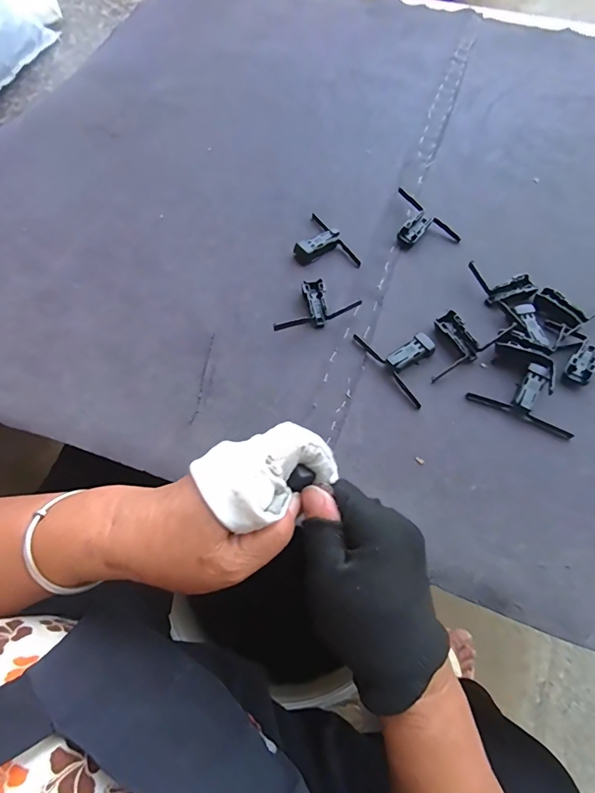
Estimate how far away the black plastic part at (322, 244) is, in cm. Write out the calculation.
Edge pixels: (294, 258), (358, 258)
True size ≈ 6.5 cm
Size in pixels = 358 − 294 = 64 px
Focal length ≈ 430 px
Distance from the camera = focal length × true size ÷ size in pixels = 430 × 6.5 ÷ 64 = 43.7 cm
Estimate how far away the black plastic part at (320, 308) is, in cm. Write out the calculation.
Edge pixels: (273, 330), (361, 301)
True size ≈ 8.6 cm
Size in pixels = √((361 − 273)² + (330 − 301)²) = 93 px
Distance from the camera = focal length × true size ÷ size in pixels = 430 × 8.6 ÷ 93 = 39.8 cm
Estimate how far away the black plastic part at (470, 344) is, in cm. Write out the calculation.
Edge pixels: (430, 382), (514, 325)
True size ≈ 8.9 cm
Size in pixels = √((514 − 430)² + (382 − 325)²) = 102 px
Distance from the camera = focal length × true size ÷ size in pixels = 430 × 8.9 ÷ 102 = 37.5 cm
